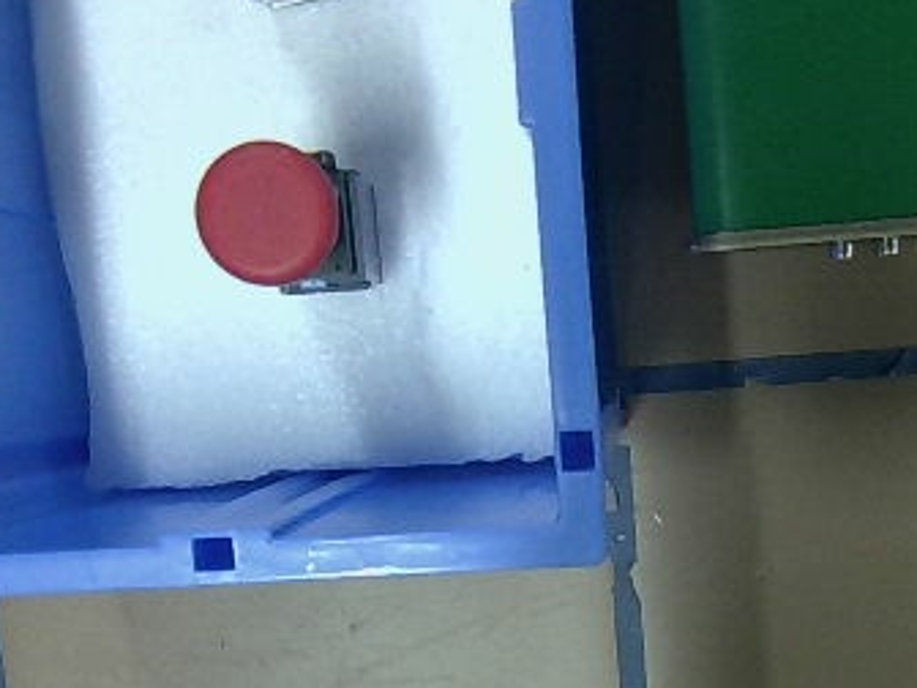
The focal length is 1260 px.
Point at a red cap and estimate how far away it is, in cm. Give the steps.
Position in the image: (271, 203)
Edges: (197, 214), (339, 214)
Size in the image = 339 − 197 = 142 px
Physical size ≈ 3.9 cm
Distance = focal length × physical size ÷ size in the image = 1260 × 3.9 ÷ 142 = 34.6 cm
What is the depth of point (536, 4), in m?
0.316
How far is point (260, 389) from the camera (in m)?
0.422
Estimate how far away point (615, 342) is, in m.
0.440
